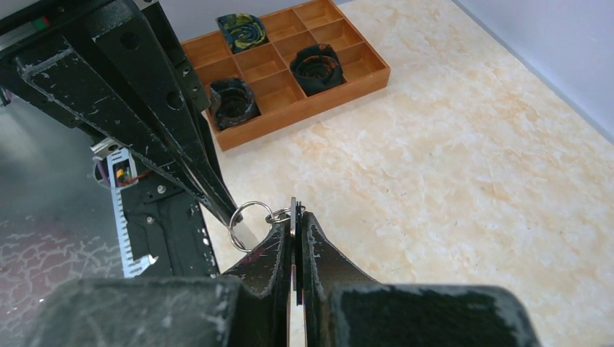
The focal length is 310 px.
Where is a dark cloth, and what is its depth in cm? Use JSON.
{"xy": [316, 69], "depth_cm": 58.4}
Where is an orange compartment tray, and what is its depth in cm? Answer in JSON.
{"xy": [312, 23], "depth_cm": 69.4}
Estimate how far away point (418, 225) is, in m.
0.489
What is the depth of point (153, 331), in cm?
3.0
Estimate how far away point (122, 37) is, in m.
0.126
